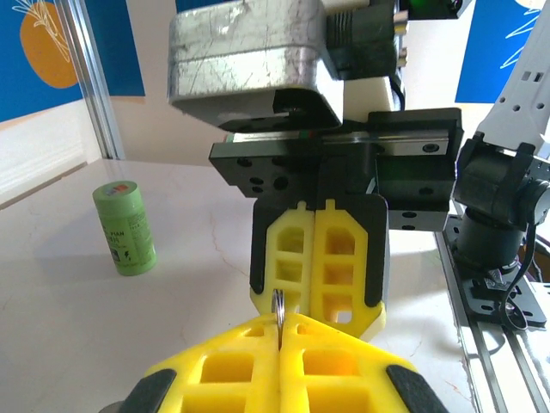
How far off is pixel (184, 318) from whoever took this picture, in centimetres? Approx. 35.1 centimeters.
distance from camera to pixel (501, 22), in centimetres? Approx. 54.6 centimeters.
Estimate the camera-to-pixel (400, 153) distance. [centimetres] Approx. 13.4 centimeters.
